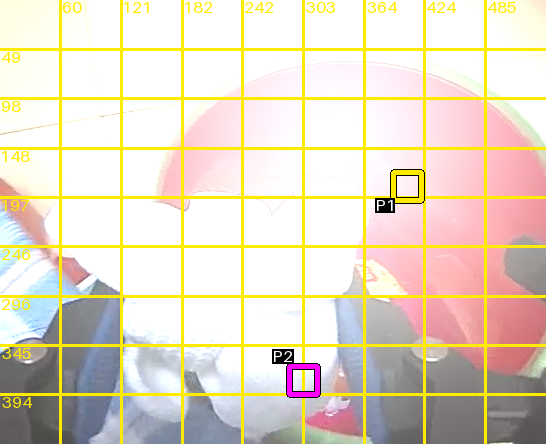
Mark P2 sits 3.8 inches from the camera.
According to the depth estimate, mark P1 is 14.5 inches from the camera.
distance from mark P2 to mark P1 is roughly 11.7 inches
